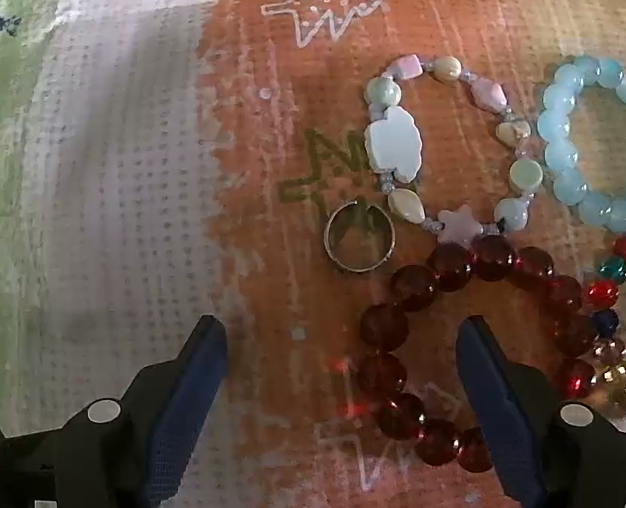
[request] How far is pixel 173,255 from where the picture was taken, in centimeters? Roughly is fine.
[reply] Its depth is about 12 centimeters.
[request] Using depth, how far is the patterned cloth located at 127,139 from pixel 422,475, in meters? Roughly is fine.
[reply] Approximately 0.13 meters.
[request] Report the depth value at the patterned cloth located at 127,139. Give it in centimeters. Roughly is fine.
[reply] 13 centimeters from the camera.
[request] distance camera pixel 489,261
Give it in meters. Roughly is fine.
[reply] It's about 0.12 meters away.
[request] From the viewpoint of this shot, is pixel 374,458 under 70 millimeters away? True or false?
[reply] false
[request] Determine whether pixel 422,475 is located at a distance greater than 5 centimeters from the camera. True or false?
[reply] true
